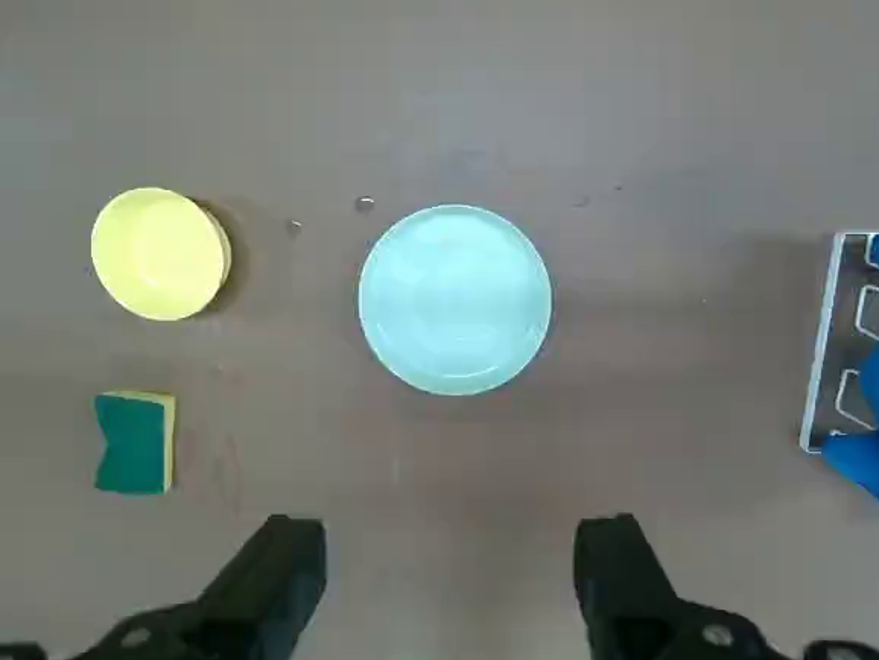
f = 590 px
3.5 cm: is the sponge @ (136, 443) wider than that? Yes or no?

yes

Say how far the small yellow dish @ (161, 254) is from the pale blue-green IKEA plate @ (456, 295). [centimeters] Round it. Digits only.

29

I'd like the distance from the camera to the small yellow dish @ (161, 254). [centimeters] Round it. Digits only.

56

